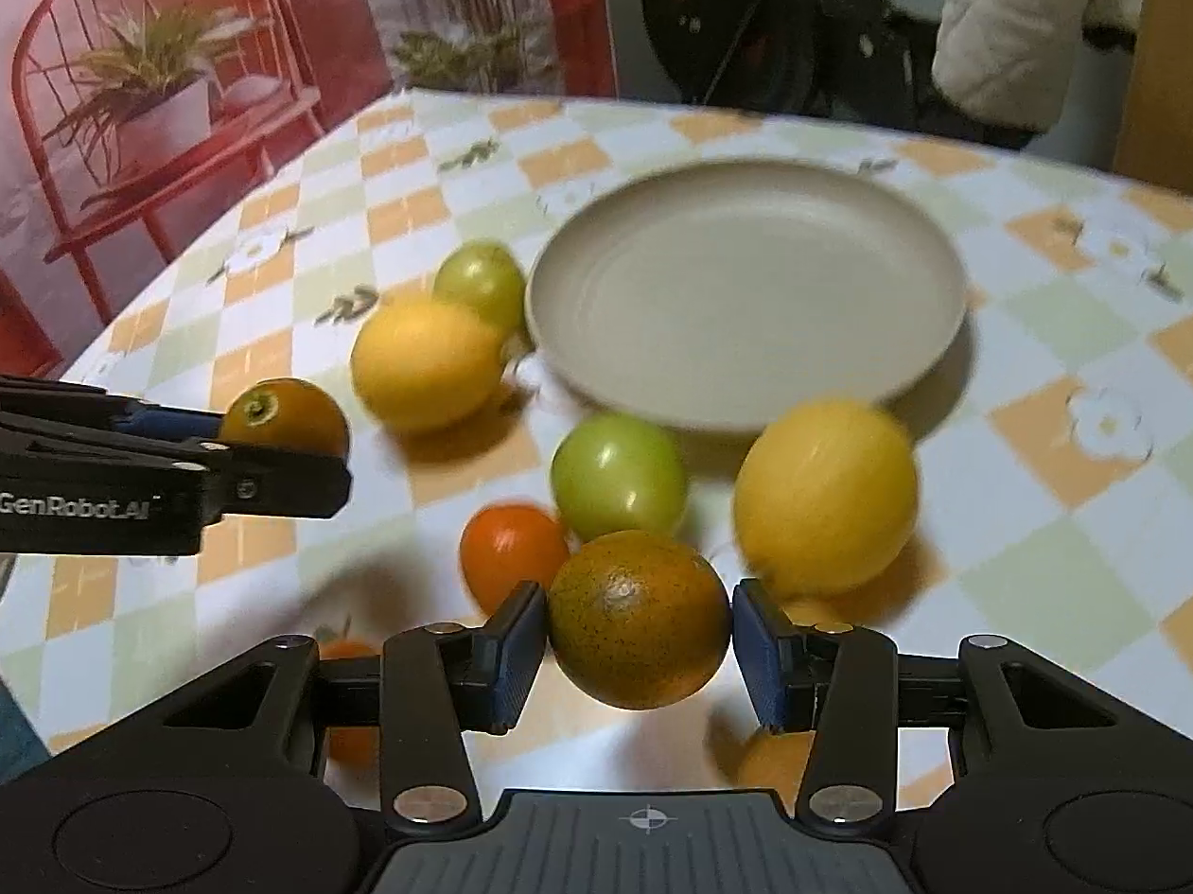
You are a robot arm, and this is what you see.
**Question:** If you reflected this image in a mirror held along its side edge, would the reflection show the green fruit located at <480, 276> to the left or right of the lemon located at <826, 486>?
**Answer:** Right.

**Question:** If the lens is focused on the green fruit located at <480, 276>, should I tell the photographer to turn the focus nearer or farther to sharpen the lemon?
**Answer:** Nearer.

**Question:** In photo terms, if a rope tied to the lemon is pulled leftwards, does the lemon move toward the centre or away from the centre?
**Answer:** Toward the centre.

**Question:** If they were exactly equal in size, which would fill more of the frame: the lemon or the green fruit located at <480, 276>?
**Answer:** The lemon.

